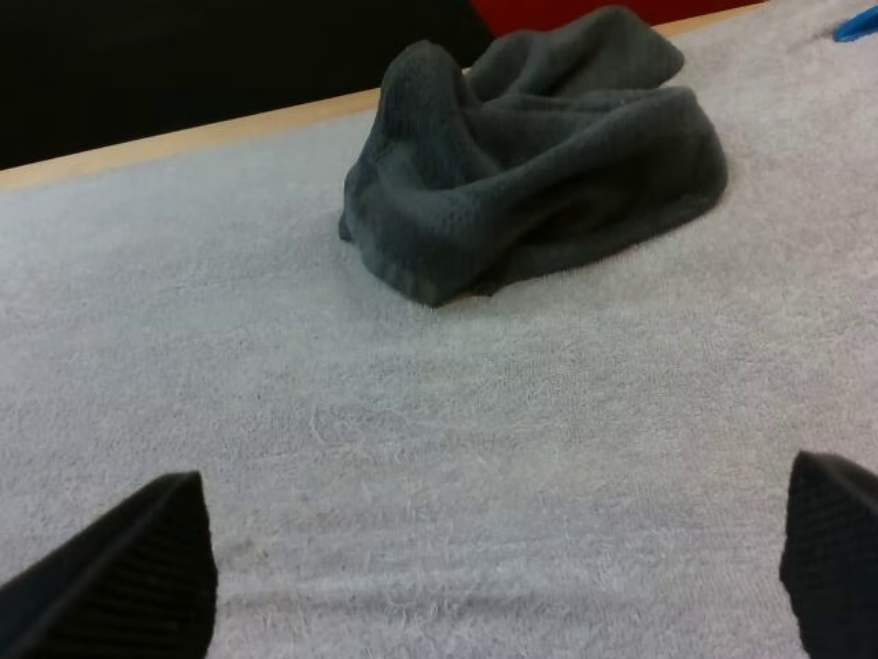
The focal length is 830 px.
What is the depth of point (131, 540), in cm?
8.7
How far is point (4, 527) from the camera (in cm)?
47.6
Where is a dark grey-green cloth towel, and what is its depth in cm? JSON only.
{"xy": [523, 168], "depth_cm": 46.7}
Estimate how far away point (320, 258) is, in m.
0.572
